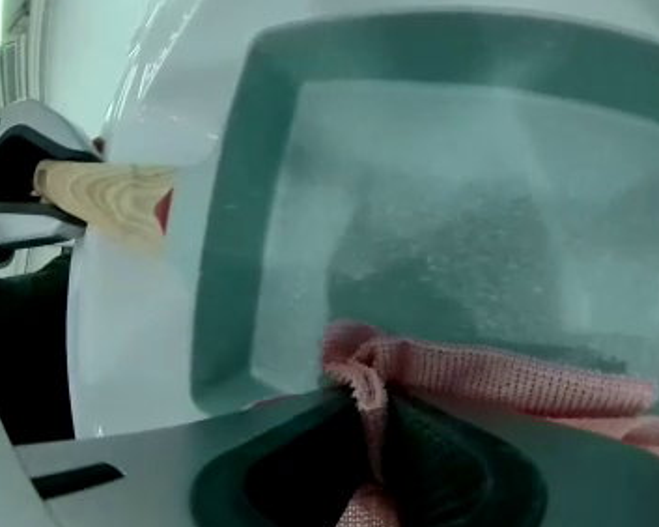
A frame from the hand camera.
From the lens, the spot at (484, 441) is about 5.8 cm away.
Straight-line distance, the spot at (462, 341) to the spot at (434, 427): 3.7 cm.
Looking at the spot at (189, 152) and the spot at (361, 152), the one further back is the spot at (189, 152).
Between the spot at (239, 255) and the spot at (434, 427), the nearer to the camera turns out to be the spot at (434, 427).
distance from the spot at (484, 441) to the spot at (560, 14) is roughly 17.6 cm
